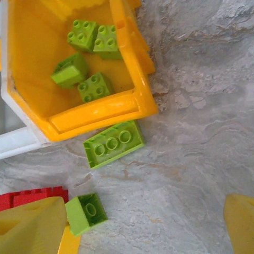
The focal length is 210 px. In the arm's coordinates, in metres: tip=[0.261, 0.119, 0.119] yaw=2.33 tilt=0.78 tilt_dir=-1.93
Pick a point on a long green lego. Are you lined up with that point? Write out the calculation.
Long green lego: pixel (114, 143)
Where the gripper would land if it went straight down: (190, 191)
Error right in the picture ≈ -0.073 m
Error up in the picture ≈ 0.048 m
Picture right, in the arm's axes = (cos(yaw), sin(yaw)) = (cos(2.33), sin(2.33)) = (-0.688, 0.725)
Picture up, in the arm's axes = (-sin(yaw), cos(yaw)) = (-0.725, -0.688)
Move = error right × picture right + error up × picture up = -0.073 × (-0.688, 0.725) + 0.048 × (-0.725, -0.688) = (0.015, -0.086) m
New position = tip + move = (0.261, 0.119) + (0.015, -0.086) = (0.276, 0.033) m
Distance to move = √(0.015² + (-0.086)²) = 0.087 m
Lined up (within 0.02 m)? 0.087 ≥ 0.02, so no
